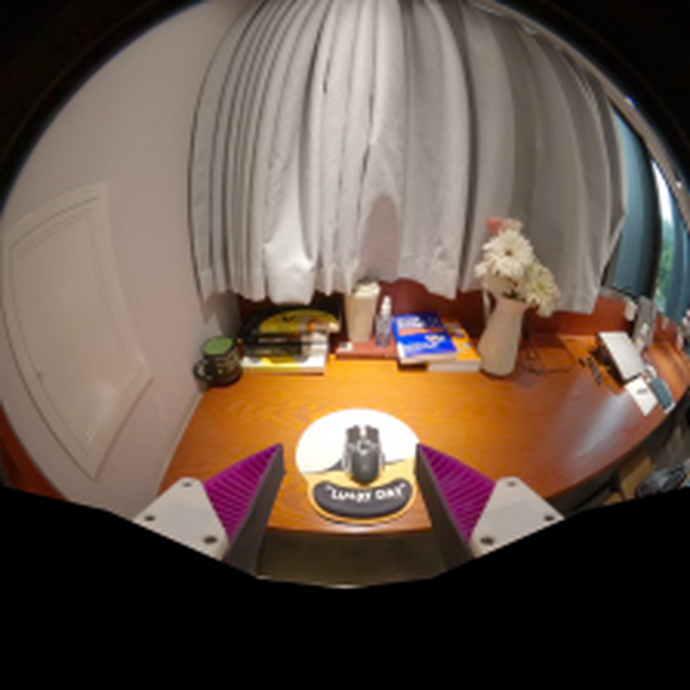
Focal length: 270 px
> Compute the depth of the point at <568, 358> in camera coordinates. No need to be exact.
~27 in.
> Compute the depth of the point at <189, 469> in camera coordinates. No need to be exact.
~16 in.
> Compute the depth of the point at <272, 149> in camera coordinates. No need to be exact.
~16 in.
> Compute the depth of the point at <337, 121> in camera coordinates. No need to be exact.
~16 in.
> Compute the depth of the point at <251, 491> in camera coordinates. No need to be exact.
~4 in.
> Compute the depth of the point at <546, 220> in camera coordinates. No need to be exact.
~22 in.
